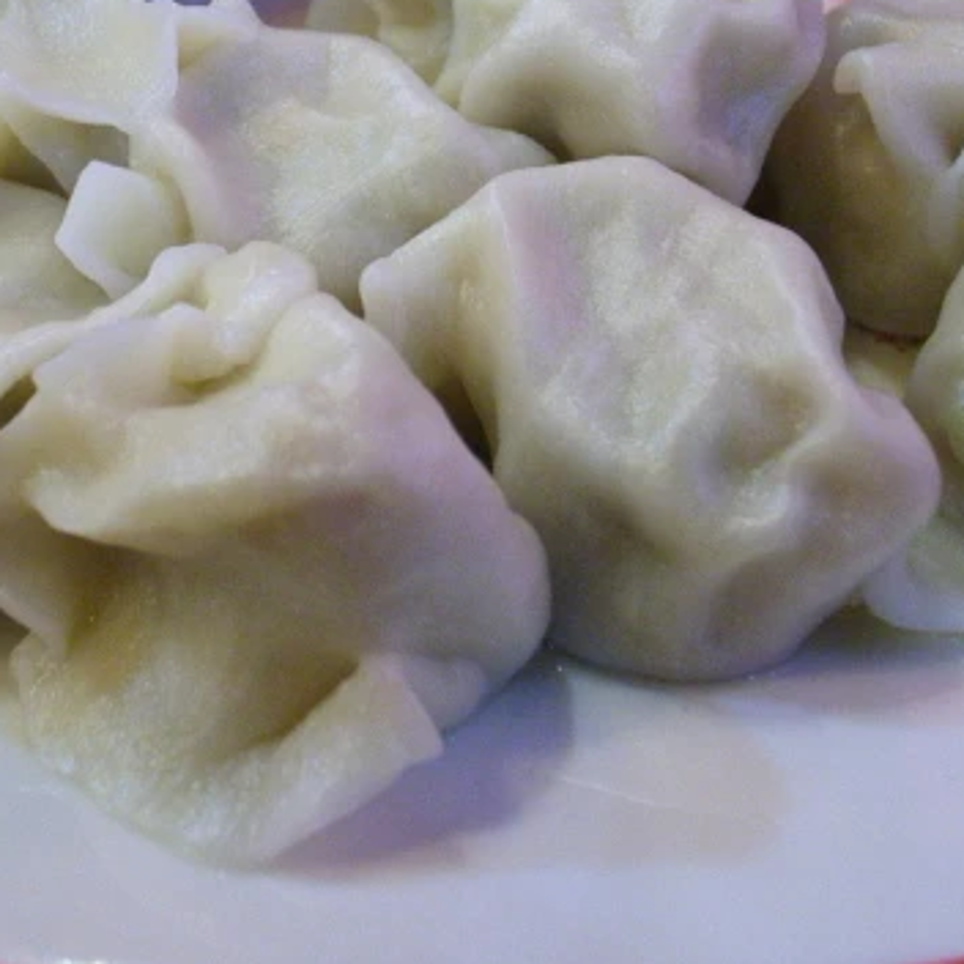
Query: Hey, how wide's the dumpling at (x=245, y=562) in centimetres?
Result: 4.8 centimeters
